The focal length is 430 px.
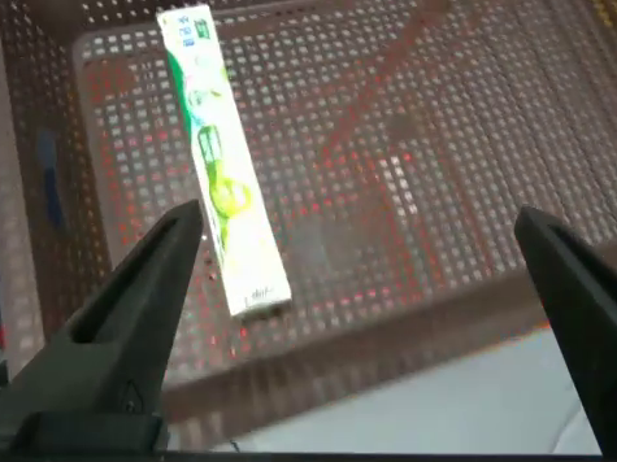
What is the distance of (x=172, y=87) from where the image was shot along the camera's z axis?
1.157 feet

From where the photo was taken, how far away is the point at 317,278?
12.73 inches

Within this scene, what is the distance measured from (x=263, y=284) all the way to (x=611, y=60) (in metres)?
0.406

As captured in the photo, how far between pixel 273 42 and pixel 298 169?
12.2cm

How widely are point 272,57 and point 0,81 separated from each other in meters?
0.196

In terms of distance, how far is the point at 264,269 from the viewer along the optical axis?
28.8 cm

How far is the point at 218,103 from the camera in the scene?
1.033 feet

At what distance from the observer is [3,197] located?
0.249 metres

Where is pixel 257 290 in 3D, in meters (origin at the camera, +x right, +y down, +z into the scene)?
(-0.033, 0.039, 0.284)

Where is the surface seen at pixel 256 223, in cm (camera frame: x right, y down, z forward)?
(-3.5, -0.5, 29.5)

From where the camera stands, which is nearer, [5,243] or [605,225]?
[5,243]

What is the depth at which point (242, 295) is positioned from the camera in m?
0.282

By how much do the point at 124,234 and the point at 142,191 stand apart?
0.116 feet

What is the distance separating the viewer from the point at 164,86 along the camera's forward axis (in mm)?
356

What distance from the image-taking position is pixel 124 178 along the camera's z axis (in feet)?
1.079

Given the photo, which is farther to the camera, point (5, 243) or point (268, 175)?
point (268, 175)

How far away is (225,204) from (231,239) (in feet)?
0.083

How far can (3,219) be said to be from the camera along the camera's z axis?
0.246 m

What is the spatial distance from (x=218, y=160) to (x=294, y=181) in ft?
0.212

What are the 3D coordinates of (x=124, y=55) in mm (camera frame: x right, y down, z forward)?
(-151, -145, 354)
